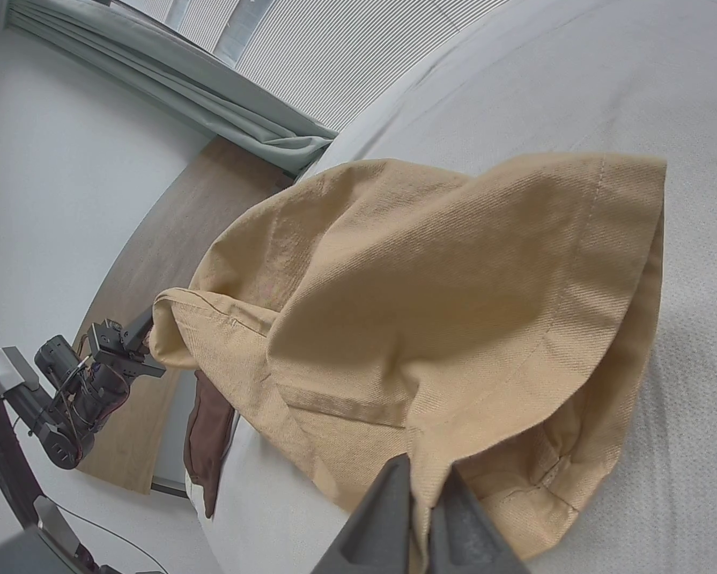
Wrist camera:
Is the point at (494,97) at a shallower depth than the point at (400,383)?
Nope.
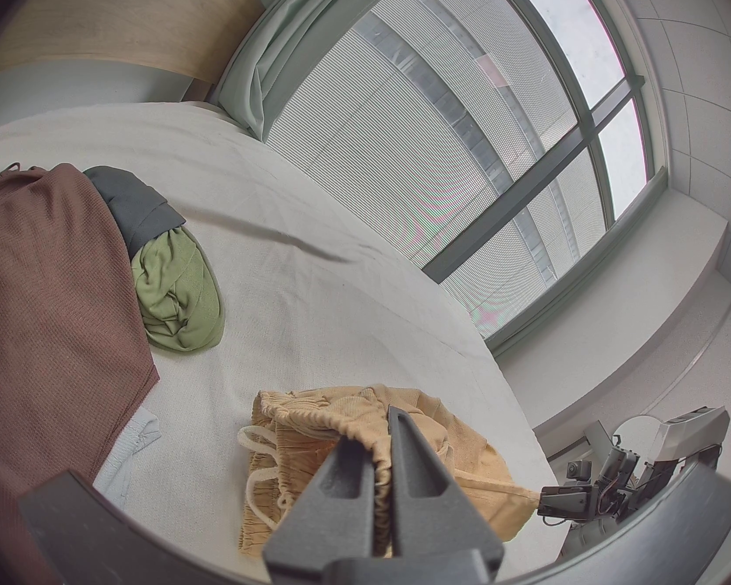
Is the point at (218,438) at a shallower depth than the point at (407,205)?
Yep.
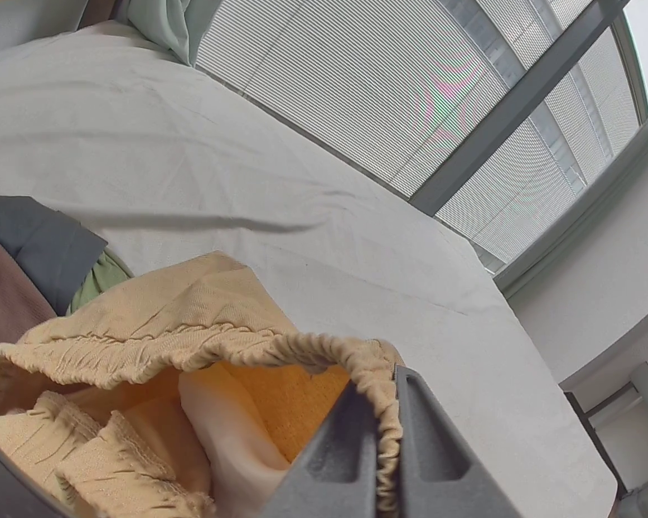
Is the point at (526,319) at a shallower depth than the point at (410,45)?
Nope.
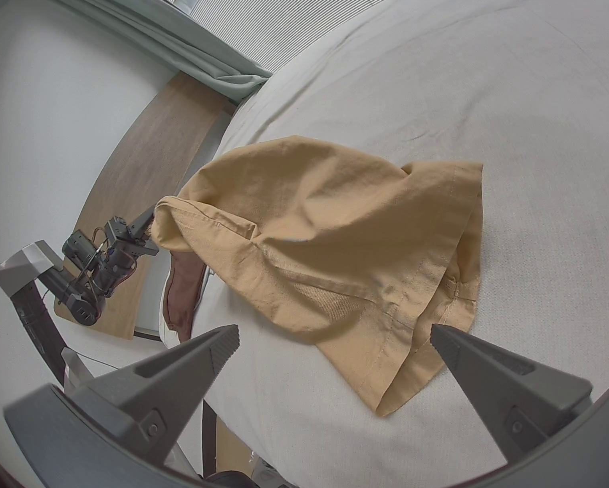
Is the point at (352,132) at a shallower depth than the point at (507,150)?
Nope.
